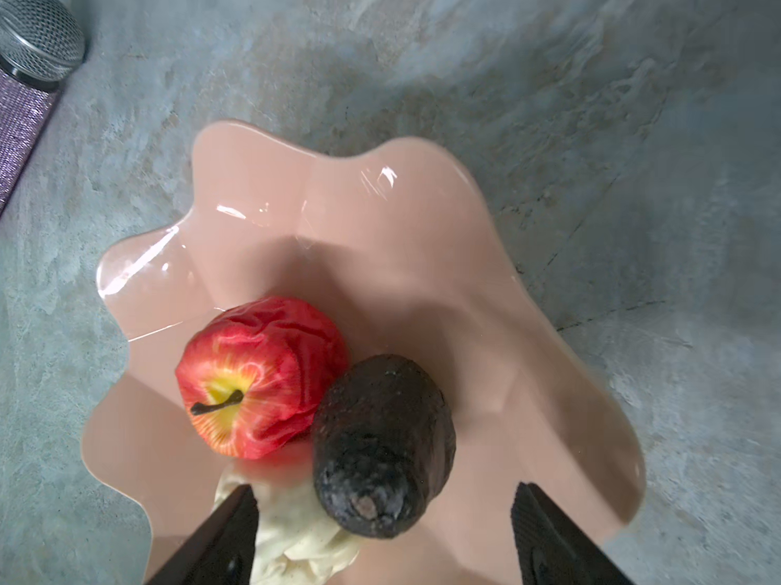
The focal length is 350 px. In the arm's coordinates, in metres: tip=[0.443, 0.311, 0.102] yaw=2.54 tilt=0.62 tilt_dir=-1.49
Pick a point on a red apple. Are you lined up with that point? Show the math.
Red apple: at (260, 365)
Going straight down, the gripper lands at: (391, 489)
Offset right in the picture ~ -0.061 m
Offset up in the picture ~ 0.027 m
Picture right, in the arm's axes = (cos(yaw), sin(yaw)) = (cos(2.54), sin(2.54)) = (-0.824, 0.566)
Picture up, in the arm's axes = (-sin(yaw), cos(yaw)) = (-0.566, -0.824)
Move = offset right * picture right + offset up * picture up = -0.061 * (-0.824, 0.566) + 0.027 * (-0.566, -0.824) = (0.035, -0.057) m
New position = tip + move = (0.443, 0.311) + (0.035, -0.057) = (0.478, 0.254) m
Distance to move = sqrt(0.035**2 + (-0.057)**2) = 0.067 m
Lined up (within 0.02 m)? 0.067 >= 0.02, so no
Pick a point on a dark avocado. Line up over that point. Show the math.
Dark avocado: at (385, 439)
Going straight down, the gripper lands at: (391, 489)
Offset right in the picture ~ -0.004 m
Offset up in the picture ~ 0.011 m
Picture right, in the arm's axes = (cos(yaw), sin(yaw)) = (cos(2.54), sin(2.54)) = (-0.824, 0.566)
Picture up, in the arm's axes = (-sin(yaw), cos(yaw)) = (-0.566, -0.824)
Move = offset right * picture right + offset up * picture up = -0.004 * (-0.824, 0.566) + 0.011 * (-0.566, -0.824) = (-0.003, -0.011) m
New position = tip + move = (0.443, 0.311) + (-0.003, -0.011) = (0.440, 0.300) m
Distance to move = sqrt((-0.003)**2 + (-0.011)**2) = 0.011 m
Lined up already (within 0.02 m)? 0.011 < 0.02, so yes
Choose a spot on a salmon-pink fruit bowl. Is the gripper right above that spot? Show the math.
Salmon-pink fruit bowl: at (367, 234)
Going straight down, the gripper lands at: (391, 489)
Offset right in the picture ~ -0.029 m
Offset up in the picture ~ 0.078 m
Picture right, in the arm's axes = (cos(yaw), sin(yaw)) = (cos(2.54), sin(2.54)) = (-0.824, 0.566)
Picture up, in the arm's axes = (-sin(yaw), cos(yaw)) = (-0.566, -0.824)
Move = offset right * picture right + offset up * picture up = -0.029 * (-0.824, 0.566) + 0.078 * (-0.566, -0.824) = (-0.020, -0.081) m
New position = tip + move = (0.443, 0.311) + (-0.020, -0.081) = (0.423, 0.230) m
Distance to move = sqrt((-0.020)**2 + (-0.081)**2) = 0.083 m
Lined up (within 0.02 m)? 0.083 >= 0.02, so no
